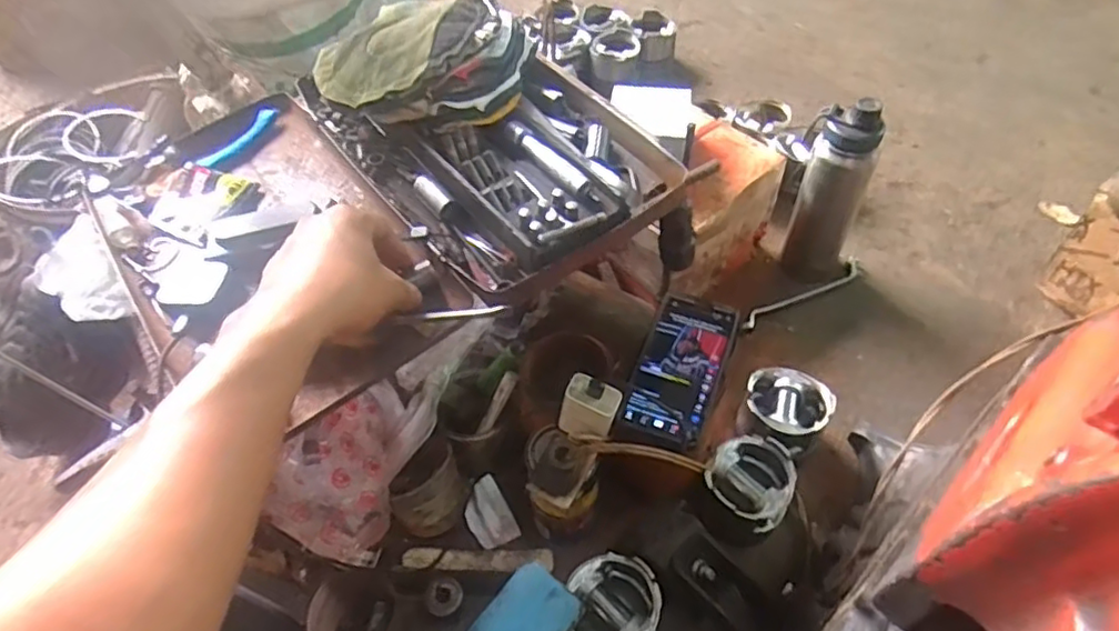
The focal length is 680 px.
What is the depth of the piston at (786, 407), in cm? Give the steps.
Edge pixels: (746, 383), (830, 421)
Physical size across the view ≈ 10.8 cm
Size in the image = √((830 - 746)² + (421 - 383)²) = 92 px
Distance from the camera = focal length × physical size / size in the image = 680 × 10.8 / 92 = 79.8 cm
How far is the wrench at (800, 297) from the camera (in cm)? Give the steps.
Edge pixels: (740, 328), (859, 265)
Physical size across the view ≈ 18.8 cm
Size in the image = √((859 - 740)² + (328 - 265)²) = 135 px
Distance from the camera = focal length × physical size / size in the image = 680 × 18.8 / 135 = 94.7 cm
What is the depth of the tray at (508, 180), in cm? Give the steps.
Edge pixels: (298, 84), (691, 259)
Physical size across the view ≈ 37.9 cm
Size in the image = √((691 - 298)² + (259 - 84)²) = 430 px
Distance from the camera = focal length × physical size / size in the image = 680 × 37.9 / 430 = 59.9 cm
